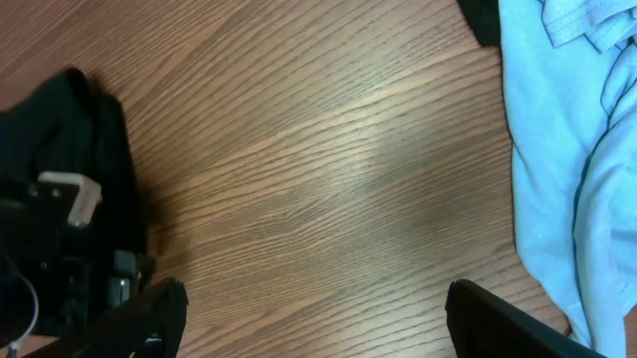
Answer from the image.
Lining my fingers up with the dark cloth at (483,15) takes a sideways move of thirteen centimetres to the right.
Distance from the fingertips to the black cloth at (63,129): thirty-nine centimetres.
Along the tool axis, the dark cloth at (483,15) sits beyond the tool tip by twenty centimetres.
